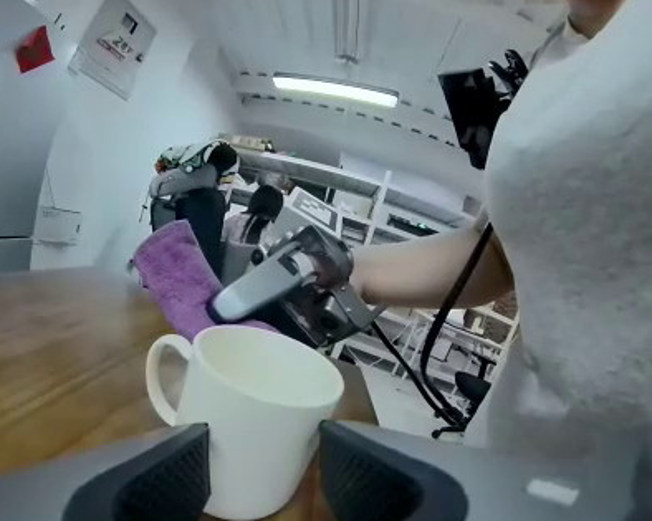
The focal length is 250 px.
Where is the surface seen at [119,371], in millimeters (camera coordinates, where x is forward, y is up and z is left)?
(166, -101, 190)

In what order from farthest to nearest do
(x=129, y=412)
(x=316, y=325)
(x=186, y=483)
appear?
(x=316, y=325) > (x=129, y=412) > (x=186, y=483)

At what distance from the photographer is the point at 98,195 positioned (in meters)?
1.267

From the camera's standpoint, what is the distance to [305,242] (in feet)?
0.784

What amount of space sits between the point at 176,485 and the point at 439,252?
0.317 metres

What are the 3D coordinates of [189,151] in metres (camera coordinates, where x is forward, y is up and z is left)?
(0.935, 0.489, 0.551)

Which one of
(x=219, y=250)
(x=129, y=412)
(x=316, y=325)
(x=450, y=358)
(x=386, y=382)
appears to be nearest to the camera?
(x=129, y=412)

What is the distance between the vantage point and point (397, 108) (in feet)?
10.408

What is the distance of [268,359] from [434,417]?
2.591m

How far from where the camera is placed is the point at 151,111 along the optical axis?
158.3 centimetres

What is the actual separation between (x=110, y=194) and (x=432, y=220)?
3610 mm

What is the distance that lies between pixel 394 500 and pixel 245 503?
81mm

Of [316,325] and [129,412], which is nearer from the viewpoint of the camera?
[129,412]

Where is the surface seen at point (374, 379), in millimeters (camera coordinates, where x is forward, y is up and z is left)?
(2557, -1260, -571)

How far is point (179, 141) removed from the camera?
2.106 meters

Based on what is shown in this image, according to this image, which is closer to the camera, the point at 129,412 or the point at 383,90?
the point at 129,412

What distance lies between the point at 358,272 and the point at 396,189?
2803mm

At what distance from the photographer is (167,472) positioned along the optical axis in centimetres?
5.5

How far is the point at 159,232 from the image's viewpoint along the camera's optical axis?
15.3 centimetres

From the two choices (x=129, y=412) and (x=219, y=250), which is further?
(x=219, y=250)

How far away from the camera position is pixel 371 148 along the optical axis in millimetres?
3605

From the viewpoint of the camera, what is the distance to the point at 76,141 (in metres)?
0.986

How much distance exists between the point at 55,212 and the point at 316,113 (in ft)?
11.421
